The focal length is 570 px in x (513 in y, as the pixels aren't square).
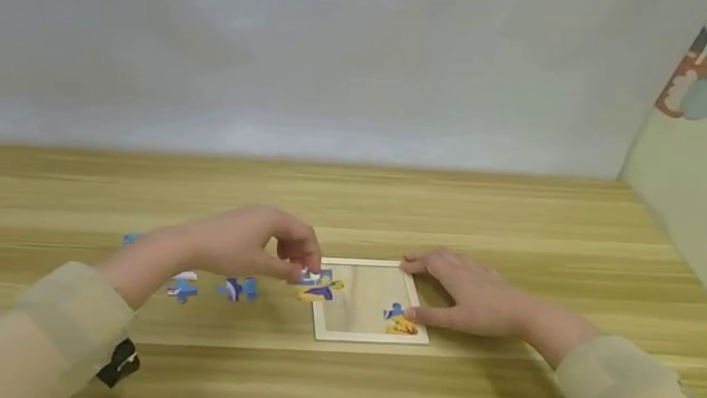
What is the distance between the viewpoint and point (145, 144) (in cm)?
68.1

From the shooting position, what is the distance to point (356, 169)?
75.2 centimetres

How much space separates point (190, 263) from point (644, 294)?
51.4 centimetres

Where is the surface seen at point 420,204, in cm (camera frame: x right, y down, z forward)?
(8.1, 0.7, 73.6)

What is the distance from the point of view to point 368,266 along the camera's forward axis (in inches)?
25.00

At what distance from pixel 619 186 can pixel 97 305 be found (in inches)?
27.70

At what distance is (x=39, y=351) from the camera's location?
31.7 cm

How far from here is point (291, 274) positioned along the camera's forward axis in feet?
1.59

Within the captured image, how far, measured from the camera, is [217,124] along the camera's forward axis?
0.69 metres

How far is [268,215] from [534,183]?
0.45 meters

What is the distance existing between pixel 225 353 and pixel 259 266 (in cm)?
12.0

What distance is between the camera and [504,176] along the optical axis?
79.1cm

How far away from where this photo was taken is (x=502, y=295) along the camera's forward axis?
0.53m

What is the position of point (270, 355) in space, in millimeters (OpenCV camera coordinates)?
(-77, 159, 522)

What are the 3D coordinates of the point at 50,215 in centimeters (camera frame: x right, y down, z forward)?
(-34.5, 2.2, 60.2)

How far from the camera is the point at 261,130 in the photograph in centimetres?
71.2

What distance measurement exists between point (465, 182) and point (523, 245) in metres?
0.11
